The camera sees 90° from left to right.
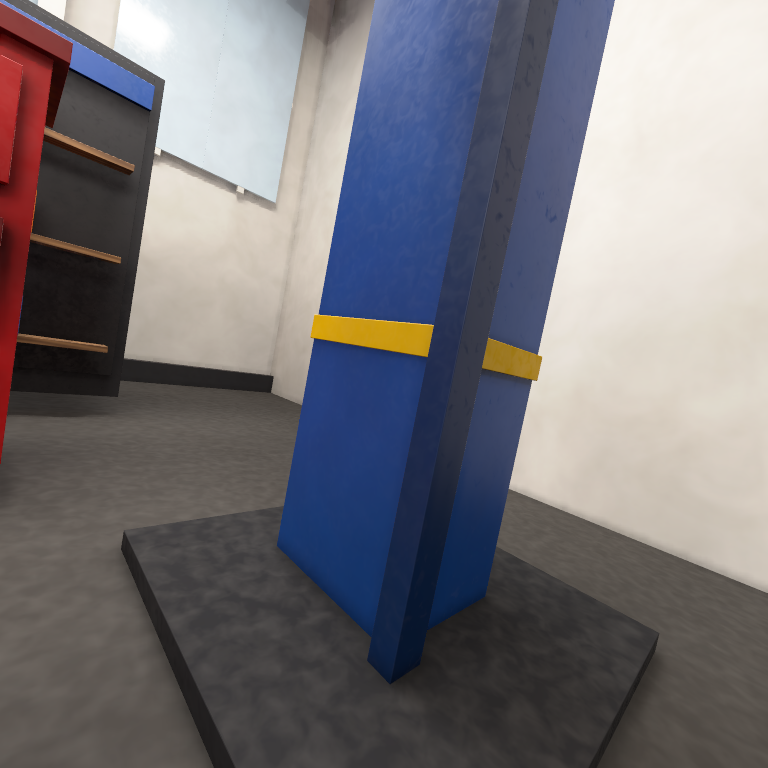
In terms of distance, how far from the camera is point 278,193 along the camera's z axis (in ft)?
12.75

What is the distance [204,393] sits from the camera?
10.888 feet

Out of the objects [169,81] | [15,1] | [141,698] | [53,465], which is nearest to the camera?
[141,698]

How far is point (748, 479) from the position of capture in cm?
148.7

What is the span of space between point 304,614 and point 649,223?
2121 mm

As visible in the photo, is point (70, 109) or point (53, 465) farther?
point (70, 109)

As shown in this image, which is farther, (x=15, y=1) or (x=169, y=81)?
(x=169, y=81)

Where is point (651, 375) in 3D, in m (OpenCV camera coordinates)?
(1.212, -0.038, 1.739)

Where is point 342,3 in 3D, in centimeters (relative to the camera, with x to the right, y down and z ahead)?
(-41.4, -380.0, 383.3)

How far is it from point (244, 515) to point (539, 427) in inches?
61.85

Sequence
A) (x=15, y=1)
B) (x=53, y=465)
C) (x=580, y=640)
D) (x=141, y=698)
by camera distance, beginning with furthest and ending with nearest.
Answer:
(x=15, y=1)
(x=53, y=465)
(x=580, y=640)
(x=141, y=698)

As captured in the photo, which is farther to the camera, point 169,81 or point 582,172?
point 169,81

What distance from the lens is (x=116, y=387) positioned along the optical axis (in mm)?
2107

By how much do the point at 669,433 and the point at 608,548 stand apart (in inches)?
22.52

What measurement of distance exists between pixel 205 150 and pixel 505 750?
4.12 meters

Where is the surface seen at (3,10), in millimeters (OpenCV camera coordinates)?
(-852, -837, 860)

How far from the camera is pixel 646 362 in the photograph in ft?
5.76

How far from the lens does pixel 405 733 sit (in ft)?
1.85

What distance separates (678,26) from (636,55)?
17.0 centimetres

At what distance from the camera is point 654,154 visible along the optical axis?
71.23 inches

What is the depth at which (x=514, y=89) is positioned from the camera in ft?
1.92

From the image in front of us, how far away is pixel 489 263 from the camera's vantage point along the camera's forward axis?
2.040 feet

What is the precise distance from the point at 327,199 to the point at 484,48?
3.33 meters
